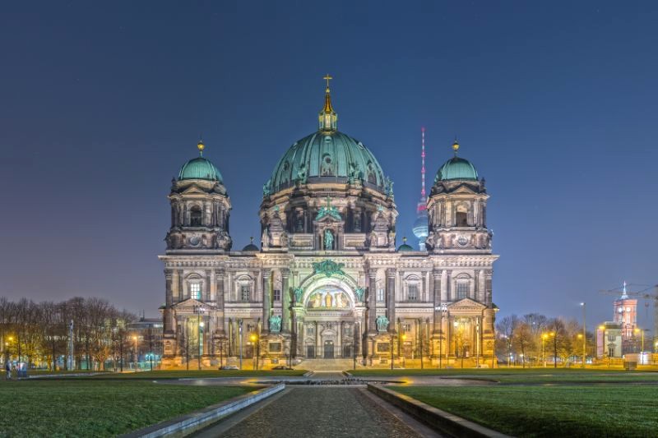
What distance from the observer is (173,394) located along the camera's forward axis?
1308 inches

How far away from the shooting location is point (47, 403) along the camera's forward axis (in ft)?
85.0

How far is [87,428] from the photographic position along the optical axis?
18.4m

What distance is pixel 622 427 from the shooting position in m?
16.6

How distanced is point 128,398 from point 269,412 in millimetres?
5183

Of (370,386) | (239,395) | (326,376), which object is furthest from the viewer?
(326,376)

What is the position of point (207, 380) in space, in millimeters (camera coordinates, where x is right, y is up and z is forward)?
(-9423, -12585, 60500)

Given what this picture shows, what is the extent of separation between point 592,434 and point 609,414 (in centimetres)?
420

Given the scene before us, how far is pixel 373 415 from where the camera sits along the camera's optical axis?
90.0ft

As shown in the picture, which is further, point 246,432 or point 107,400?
point 107,400

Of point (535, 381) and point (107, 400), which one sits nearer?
point (107, 400)

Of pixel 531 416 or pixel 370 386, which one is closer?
pixel 531 416

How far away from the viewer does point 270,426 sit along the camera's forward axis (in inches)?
927

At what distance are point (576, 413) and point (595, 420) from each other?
205 cm

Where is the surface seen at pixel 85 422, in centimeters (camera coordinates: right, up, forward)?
(-610, -510, 1947)

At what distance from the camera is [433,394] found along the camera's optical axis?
1366 inches

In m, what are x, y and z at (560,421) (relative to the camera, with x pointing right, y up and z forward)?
(5.41, -4.74, 18.19)

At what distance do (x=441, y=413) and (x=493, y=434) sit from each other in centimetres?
594

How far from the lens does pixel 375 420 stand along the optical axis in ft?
84.0

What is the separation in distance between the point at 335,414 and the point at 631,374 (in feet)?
138

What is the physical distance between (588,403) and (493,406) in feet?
9.82

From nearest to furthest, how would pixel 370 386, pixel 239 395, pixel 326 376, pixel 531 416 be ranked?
pixel 531 416 < pixel 239 395 < pixel 370 386 < pixel 326 376

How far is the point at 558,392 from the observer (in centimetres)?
3192
